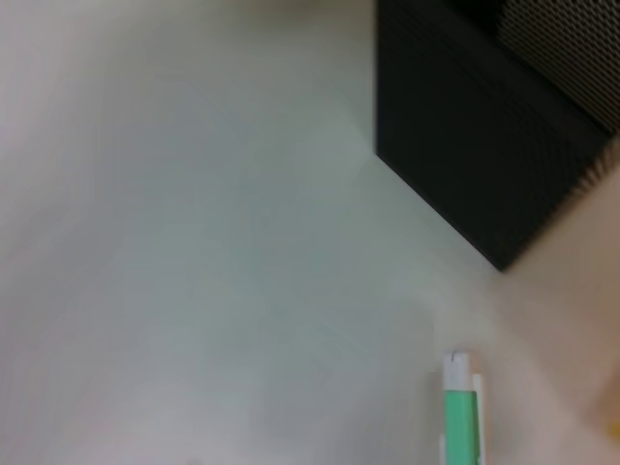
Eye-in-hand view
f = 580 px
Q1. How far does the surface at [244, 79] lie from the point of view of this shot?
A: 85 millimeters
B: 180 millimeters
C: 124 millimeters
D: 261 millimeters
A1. D

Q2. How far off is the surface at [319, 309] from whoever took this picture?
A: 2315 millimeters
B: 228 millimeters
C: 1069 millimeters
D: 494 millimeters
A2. B

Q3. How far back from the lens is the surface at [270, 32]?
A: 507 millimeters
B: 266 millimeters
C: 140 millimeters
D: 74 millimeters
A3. B

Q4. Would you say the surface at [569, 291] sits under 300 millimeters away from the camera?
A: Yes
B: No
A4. A

